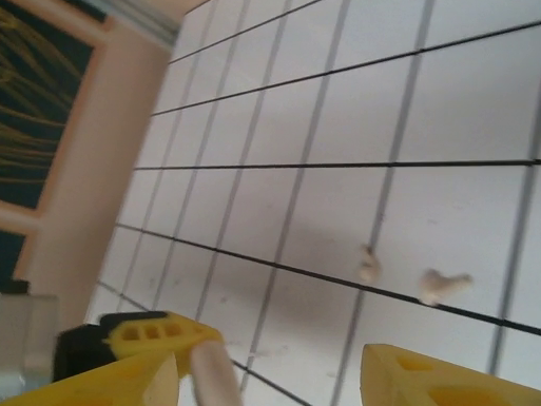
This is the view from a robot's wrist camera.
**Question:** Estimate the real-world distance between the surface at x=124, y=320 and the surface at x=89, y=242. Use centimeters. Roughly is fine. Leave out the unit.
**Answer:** 57

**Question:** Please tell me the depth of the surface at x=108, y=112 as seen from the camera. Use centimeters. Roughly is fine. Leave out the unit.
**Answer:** 76

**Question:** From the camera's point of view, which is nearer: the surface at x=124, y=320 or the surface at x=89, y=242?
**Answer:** surface at x=124, y=320

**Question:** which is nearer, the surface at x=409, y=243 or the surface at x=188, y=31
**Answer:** surface at x=409, y=243

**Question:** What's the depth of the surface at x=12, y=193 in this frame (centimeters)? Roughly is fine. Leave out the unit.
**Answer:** 67

